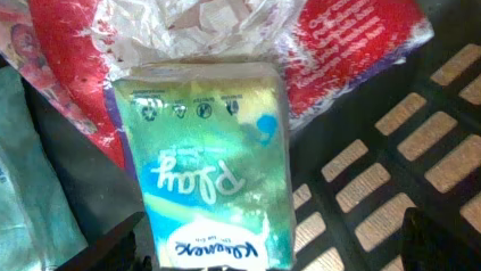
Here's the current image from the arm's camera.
<question>Horizontal and vertical move so the jaws point at the mint-green packet at (204, 112) in cm? Reply in plain English.</question>
<answer>The gripper is lined up with the mint-green packet at (204, 112) once it moves 2.1 cm left and 2.3 cm up.</answer>
<question>How far does the arm still need to advance before the fingertips are even with the mint-green packet at (204, 112) in cm? Reply in plain English.</question>
<answer>Ignoring sideways offset, the mint-green packet at (204, 112) is ahead of the fingertips along the gripper's pointing direction by 2.3 cm.</answer>
